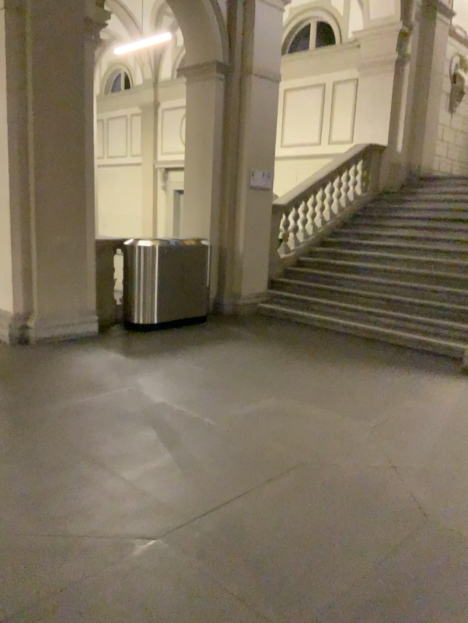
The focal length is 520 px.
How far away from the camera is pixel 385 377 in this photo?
448 cm

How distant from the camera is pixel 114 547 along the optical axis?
2.12 m

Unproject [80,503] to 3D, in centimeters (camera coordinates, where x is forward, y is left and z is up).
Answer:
(241, 71, -93)

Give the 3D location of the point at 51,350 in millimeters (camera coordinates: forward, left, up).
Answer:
(4867, 1702, -429)

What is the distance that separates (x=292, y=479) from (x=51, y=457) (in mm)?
1314

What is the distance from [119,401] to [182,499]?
1.34 m

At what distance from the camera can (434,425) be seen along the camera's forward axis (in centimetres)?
350

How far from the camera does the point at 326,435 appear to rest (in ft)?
10.8

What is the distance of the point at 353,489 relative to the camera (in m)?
2.66

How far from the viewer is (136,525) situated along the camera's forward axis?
7.46 feet

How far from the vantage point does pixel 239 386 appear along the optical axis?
4117 mm

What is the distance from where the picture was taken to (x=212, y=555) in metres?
2.10

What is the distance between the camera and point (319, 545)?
2189 mm

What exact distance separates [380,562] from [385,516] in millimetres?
353

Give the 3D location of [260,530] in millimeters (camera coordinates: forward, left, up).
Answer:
(2271, -121, -988)

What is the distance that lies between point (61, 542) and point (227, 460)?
1037 millimetres

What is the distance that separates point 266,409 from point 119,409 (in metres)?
1.02
